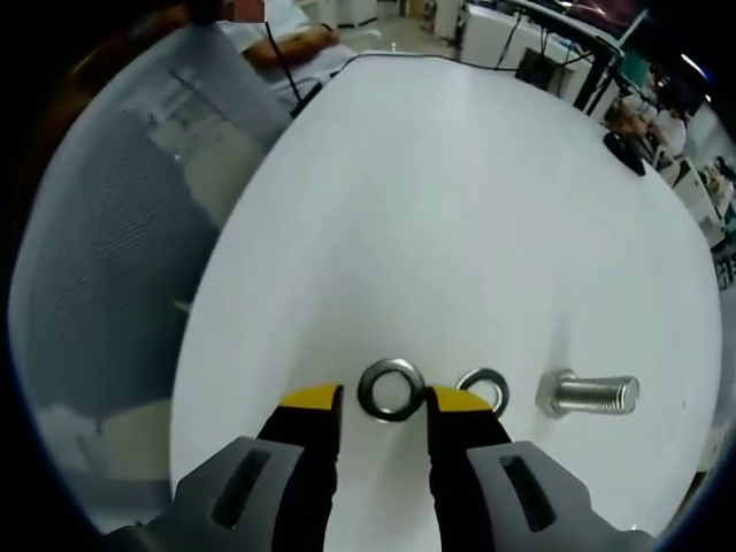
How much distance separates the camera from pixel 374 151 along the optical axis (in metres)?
0.178

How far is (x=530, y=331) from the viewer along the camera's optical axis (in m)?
0.129

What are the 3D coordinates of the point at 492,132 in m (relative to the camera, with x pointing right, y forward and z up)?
(0.116, 0.188, 0.147)

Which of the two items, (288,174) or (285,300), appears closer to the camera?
(285,300)

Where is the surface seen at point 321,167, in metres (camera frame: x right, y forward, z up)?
(-0.042, 0.174, 0.090)

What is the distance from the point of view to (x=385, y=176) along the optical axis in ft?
0.553

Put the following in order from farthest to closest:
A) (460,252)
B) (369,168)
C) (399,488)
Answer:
(369,168) → (460,252) → (399,488)

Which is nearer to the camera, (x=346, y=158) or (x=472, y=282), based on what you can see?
(x=472, y=282)

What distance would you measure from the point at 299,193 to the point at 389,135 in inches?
3.72

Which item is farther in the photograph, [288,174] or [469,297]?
[288,174]

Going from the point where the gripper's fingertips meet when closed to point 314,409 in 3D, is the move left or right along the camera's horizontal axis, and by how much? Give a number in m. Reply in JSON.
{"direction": "left", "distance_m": 0.028}

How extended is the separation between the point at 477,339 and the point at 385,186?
0.119 metres

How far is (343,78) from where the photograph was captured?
23.2cm

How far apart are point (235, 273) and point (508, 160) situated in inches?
9.45

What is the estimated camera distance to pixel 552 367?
4.73 inches

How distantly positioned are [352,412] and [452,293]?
8.8 cm

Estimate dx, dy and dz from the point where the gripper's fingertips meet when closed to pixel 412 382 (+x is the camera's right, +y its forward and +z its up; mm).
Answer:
(16, -2, 8)

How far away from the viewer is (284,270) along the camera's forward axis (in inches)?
5.79

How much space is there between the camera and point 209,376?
0.126m

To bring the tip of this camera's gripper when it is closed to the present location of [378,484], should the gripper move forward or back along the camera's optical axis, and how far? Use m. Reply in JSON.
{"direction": "back", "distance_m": 0.022}

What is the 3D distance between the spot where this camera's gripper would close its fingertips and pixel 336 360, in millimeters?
32

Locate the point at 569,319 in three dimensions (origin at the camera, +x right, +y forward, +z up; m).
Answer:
(0.136, 0.130, -0.026)

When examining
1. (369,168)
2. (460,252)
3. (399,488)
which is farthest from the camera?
(369,168)

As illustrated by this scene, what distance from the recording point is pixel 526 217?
0.509ft

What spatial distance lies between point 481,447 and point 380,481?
0.262ft

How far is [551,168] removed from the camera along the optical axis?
0.573ft

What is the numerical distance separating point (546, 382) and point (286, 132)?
0.294 metres
